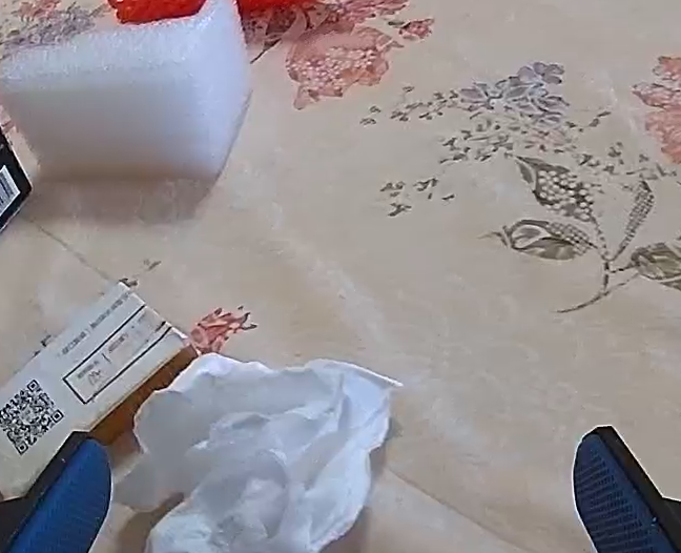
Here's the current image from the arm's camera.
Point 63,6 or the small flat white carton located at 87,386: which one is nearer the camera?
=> Point 63,6 and the small flat white carton located at 87,386 differ in depth, and the closer of them is the small flat white carton located at 87,386.
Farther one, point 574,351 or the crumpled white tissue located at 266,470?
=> Comparing the crumpled white tissue located at 266,470 and point 574,351, the more distant object is point 574,351.
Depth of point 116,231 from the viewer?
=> Seen from the camera, point 116,231 lies at a depth of 8.9 in.
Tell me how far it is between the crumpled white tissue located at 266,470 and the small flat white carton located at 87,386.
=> A string stretched from the crumpled white tissue located at 266,470 to the small flat white carton located at 87,386 would measure 2.7 in.
